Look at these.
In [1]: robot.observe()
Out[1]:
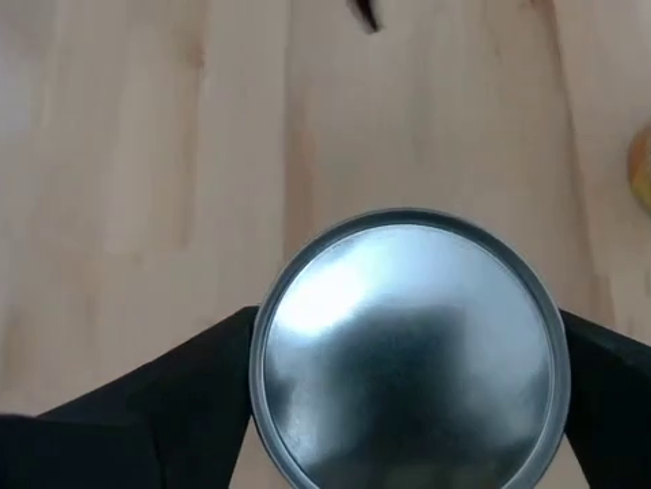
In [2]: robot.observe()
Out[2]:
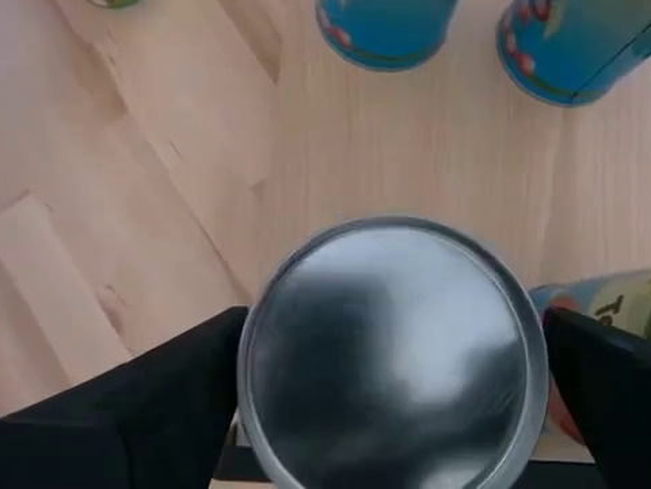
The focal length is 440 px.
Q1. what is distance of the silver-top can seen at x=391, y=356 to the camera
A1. 0.093m

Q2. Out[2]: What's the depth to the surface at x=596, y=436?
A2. 0.083m

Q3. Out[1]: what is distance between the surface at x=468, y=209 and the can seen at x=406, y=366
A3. 0.120m

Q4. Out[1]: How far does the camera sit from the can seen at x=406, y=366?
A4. 0.097m

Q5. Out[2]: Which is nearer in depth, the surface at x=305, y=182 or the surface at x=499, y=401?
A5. the surface at x=499, y=401

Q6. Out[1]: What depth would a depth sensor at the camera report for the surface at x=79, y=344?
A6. 0.219m

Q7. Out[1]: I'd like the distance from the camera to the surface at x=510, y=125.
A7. 0.204m

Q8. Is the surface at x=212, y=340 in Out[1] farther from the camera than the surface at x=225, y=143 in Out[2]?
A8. no

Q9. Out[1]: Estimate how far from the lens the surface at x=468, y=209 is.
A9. 0.198m

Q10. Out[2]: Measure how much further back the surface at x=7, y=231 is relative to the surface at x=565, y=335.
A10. 0.256m

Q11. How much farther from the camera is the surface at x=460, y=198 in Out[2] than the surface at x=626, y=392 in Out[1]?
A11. 0.132m

